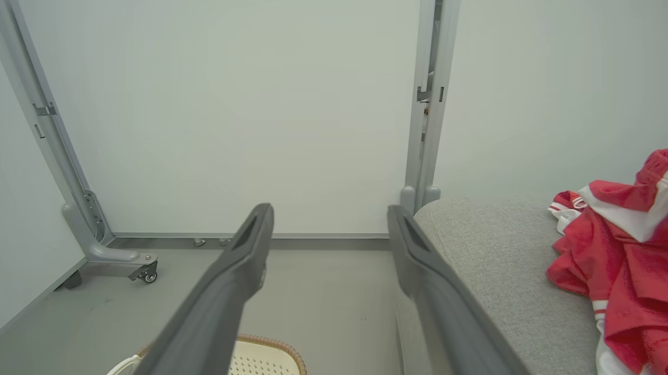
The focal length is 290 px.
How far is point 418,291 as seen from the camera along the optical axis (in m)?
0.080

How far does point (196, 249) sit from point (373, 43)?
820mm

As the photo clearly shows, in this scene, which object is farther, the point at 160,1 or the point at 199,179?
the point at 199,179

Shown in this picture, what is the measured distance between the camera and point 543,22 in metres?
0.618

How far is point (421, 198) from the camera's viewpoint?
0.806 meters

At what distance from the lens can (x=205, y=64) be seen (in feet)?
2.205

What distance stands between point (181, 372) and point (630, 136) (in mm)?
1021

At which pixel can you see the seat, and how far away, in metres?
(489, 254), 0.366 metres

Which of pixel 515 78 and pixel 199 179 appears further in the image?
pixel 199 179

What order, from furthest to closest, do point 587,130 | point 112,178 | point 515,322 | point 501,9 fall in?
point 112,178 > point 587,130 > point 501,9 > point 515,322

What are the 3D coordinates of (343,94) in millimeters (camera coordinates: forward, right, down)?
(696, 21, -226)

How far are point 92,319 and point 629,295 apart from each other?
39.41 inches

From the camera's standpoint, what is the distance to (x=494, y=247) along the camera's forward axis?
37.2cm

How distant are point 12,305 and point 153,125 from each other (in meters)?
0.522

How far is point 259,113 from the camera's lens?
2.365 ft

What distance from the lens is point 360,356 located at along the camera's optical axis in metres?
0.592

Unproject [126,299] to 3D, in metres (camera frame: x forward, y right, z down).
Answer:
(0.743, -0.569, 0.308)

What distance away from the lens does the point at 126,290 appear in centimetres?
77.1

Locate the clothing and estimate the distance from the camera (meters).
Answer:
[629,265], 0.243 meters
